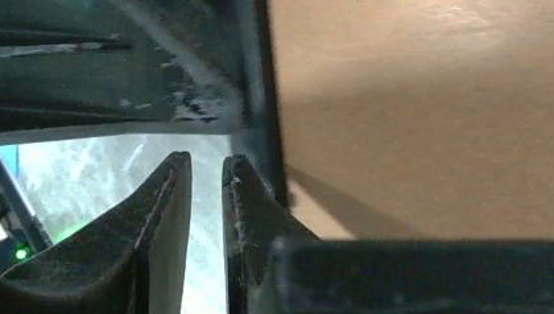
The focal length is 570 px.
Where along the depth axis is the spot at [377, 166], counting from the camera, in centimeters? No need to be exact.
13 centimeters
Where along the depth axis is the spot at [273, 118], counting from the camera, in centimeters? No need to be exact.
15 centimeters
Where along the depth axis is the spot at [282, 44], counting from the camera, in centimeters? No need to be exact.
14 centimeters
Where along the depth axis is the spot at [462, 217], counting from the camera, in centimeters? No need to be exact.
12 centimeters
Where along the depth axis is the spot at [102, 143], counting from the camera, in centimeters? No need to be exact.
30 centimeters
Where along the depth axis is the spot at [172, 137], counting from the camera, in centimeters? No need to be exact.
24 centimeters
